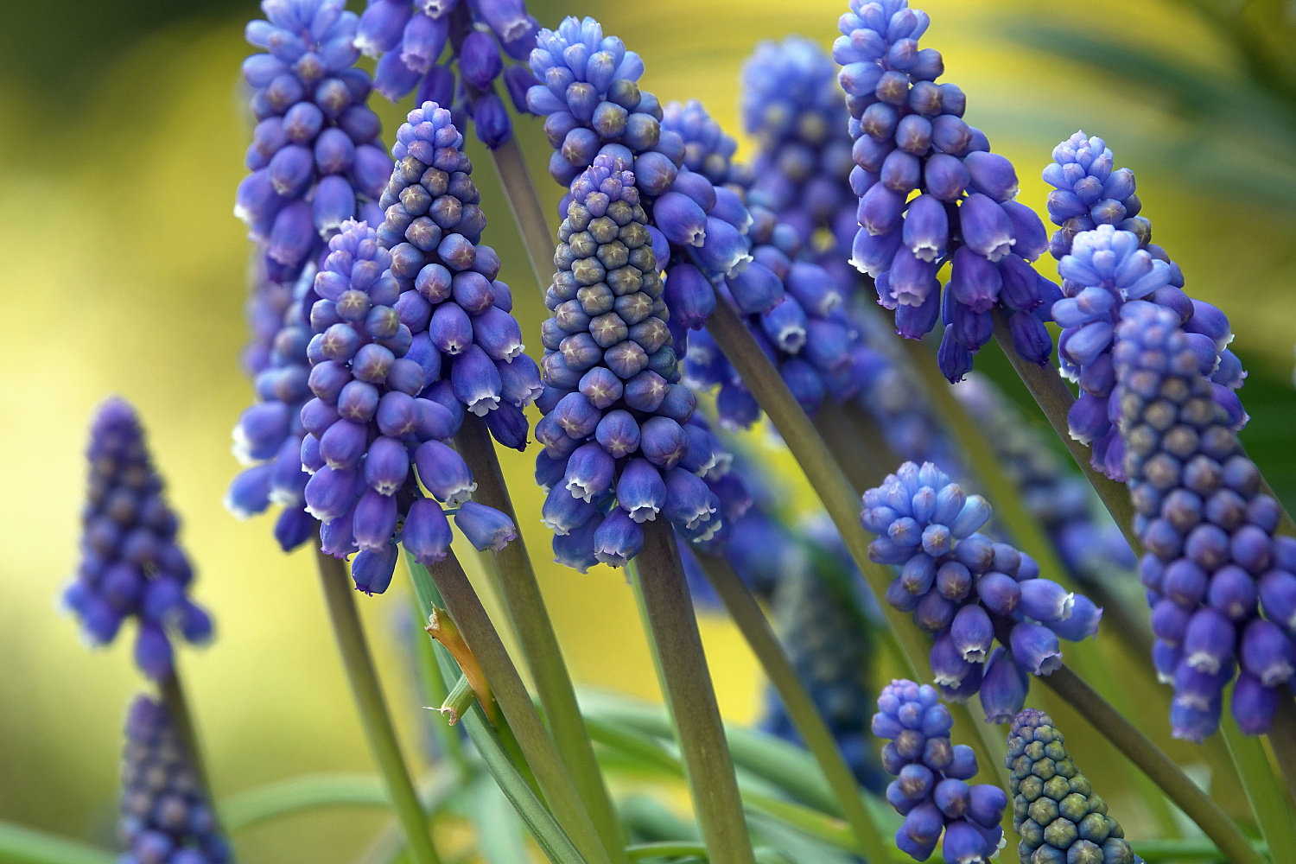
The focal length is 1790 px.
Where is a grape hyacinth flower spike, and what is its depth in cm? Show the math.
Pixel: (613, 385)
Endpoints: (598, 160), (625, 560)
Apparent size = √((625 - 598)² + (560 - 160)²) = 401 px
Real size ≈ 4.4 cm
Distance = focal length · real size / apparent size = 1790 · 4.4 / 401 = 19.6 cm
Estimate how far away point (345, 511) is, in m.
0.20
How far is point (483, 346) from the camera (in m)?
0.20
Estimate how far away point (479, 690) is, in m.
0.20
